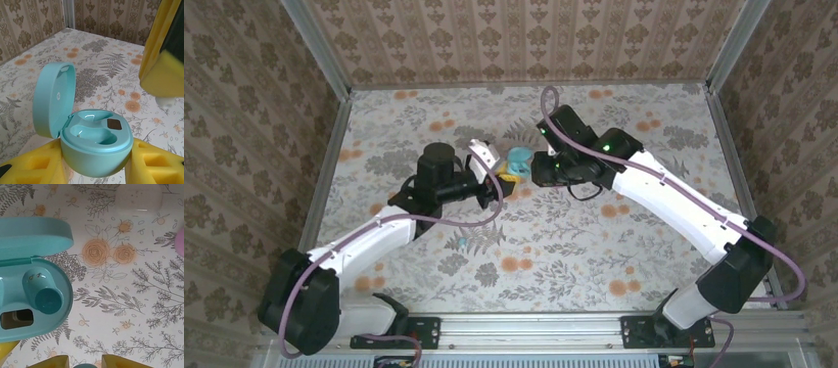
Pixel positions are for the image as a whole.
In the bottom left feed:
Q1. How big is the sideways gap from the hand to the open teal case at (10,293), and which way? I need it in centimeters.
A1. left by 3.7

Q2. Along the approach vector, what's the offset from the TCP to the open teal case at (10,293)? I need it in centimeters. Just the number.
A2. 2.8

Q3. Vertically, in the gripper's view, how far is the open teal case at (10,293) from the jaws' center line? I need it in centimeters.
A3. up by 1.9

